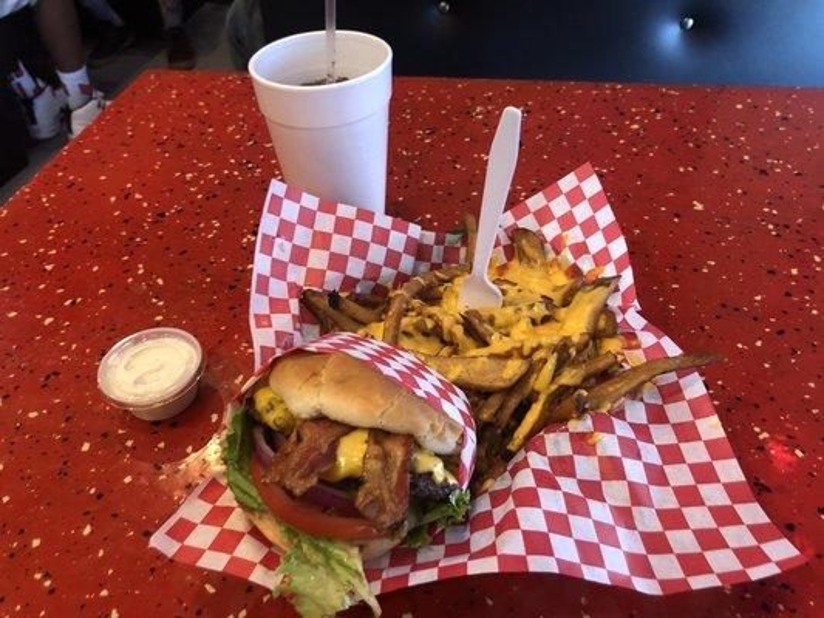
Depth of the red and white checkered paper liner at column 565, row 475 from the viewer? 55.8cm
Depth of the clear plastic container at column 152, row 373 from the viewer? 63.2cm
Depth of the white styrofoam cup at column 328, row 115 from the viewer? 64.8cm
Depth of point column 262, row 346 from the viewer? 63.6cm
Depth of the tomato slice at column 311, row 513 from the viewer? 52.3cm
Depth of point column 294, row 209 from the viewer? 66.6cm
